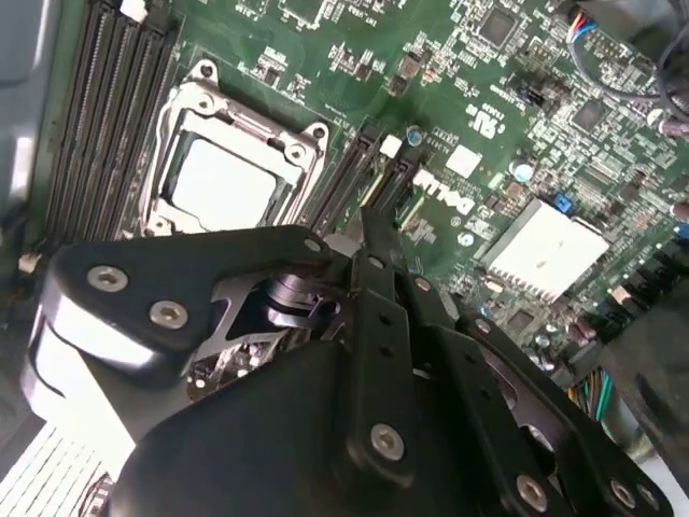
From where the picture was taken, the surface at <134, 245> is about 8.6 cm away.
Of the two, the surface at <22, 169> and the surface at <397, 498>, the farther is the surface at <22, 169>.
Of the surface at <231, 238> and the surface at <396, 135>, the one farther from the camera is the surface at <396, 135>.
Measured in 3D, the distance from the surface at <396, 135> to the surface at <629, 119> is 10.5 cm.
